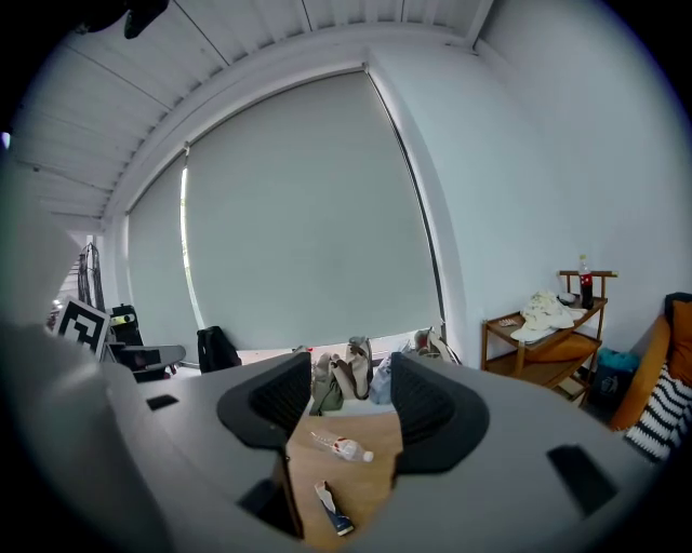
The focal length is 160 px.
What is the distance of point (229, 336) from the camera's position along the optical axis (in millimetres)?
991

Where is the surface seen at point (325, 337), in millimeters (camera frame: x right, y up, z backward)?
(-132, -350, -902)

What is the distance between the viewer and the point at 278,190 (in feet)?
2.88

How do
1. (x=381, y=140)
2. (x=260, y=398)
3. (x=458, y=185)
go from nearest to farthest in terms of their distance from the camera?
(x=260, y=398)
(x=458, y=185)
(x=381, y=140)

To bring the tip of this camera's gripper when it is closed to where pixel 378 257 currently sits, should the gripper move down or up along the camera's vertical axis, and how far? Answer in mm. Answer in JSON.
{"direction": "up", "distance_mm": 154}

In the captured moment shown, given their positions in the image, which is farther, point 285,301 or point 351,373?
point 285,301

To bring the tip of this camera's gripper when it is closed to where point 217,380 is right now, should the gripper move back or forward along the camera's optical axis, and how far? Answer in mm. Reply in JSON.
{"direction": "back", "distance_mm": 49}

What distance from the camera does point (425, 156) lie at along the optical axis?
62.9 cm

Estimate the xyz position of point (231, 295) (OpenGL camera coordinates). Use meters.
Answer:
(-0.785, -0.125, -0.960)

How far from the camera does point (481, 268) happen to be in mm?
591

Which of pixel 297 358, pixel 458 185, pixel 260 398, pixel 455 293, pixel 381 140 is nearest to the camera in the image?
pixel 260 398

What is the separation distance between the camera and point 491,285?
1.932 ft

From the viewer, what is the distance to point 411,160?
78.6cm

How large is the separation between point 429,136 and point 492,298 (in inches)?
31.49

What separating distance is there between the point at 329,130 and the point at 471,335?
1.39 metres

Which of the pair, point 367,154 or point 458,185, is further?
point 367,154

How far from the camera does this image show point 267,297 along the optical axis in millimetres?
927

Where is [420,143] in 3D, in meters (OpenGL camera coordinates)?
(0.343, 0.647, -0.624)

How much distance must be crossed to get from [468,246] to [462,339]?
439 mm

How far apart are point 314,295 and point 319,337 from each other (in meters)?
0.25

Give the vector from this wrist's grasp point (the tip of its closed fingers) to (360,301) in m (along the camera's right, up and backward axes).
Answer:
(0.069, -0.082, -0.761)

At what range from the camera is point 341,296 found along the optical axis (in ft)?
2.88

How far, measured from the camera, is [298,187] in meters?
0.86

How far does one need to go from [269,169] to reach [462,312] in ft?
4.43

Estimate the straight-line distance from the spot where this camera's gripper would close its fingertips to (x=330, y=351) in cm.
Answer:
89.7

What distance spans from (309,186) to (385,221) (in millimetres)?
479

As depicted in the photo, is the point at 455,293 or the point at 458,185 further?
the point at 455,293
